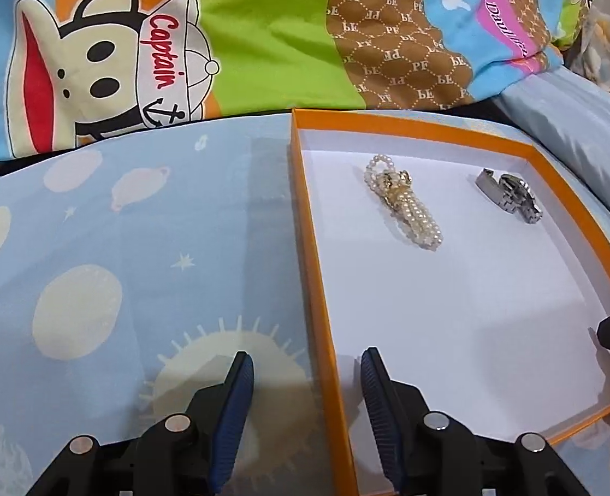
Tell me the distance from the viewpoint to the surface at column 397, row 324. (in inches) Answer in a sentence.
I'd say 5.6 in.

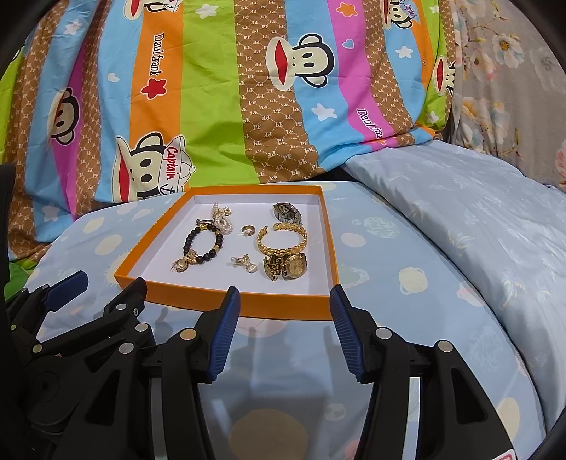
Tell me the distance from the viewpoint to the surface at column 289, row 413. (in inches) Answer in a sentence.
I'd say 4.2 in.

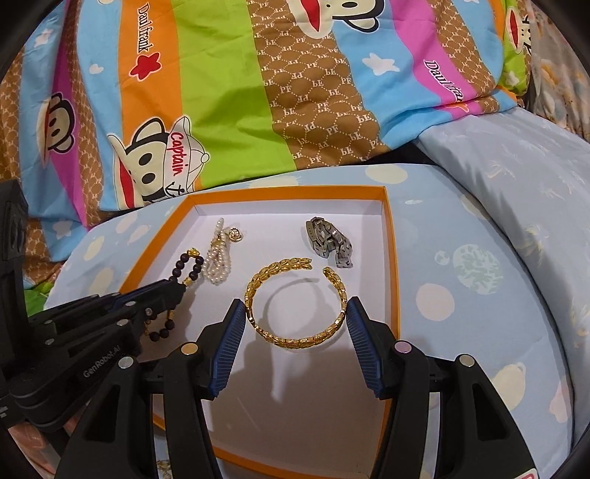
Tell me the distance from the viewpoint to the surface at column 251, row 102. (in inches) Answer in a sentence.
I'd say 12.1 in.

